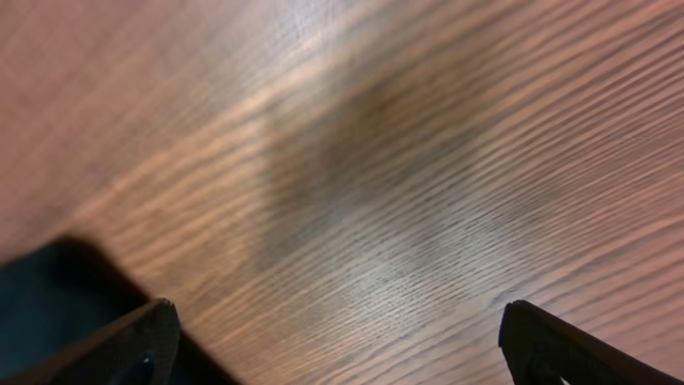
1. Depth check: is pixel (640, 132) in front of pixel (431, 302) from the camera's point of view?
yes
2. Tell me the distance from the viewpoint to pixel (644, 176). Report lengths in inches.
approx. 6.5 inches
3. Which is the more faraway one, pixel (586, 266) or pixel (513, 81)?
pixel (586, 266)
4. Tell me how far into the scene pixel (215, 302) sits, measured from the camera. Report lengths in inches.
approx. 8.2 inches
